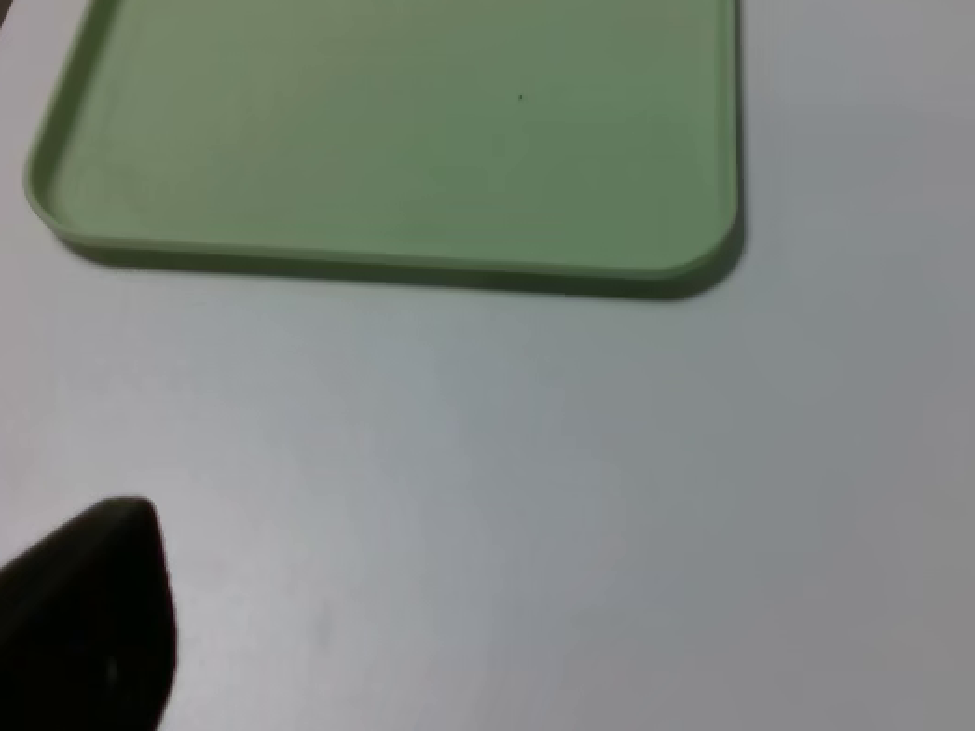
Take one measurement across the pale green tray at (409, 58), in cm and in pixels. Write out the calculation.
Physical size ~ 25.5 cm
Edges: (69, 65), (735, 65)
Size in pixels = 735 - 69 = 666 px
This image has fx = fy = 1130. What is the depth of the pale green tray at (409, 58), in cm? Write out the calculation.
Distance = focal length * physical size / size in pixels = 1130 * 25.5 / 666 = 43.3 cm
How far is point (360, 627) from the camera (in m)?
0.335
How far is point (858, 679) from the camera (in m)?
0.326
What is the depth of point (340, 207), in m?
0.409
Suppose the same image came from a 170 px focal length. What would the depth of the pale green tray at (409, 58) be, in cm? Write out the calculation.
Distance = focal length * physical size / size in pixels = 170 * 25.5 / 666 = 6.5 cm
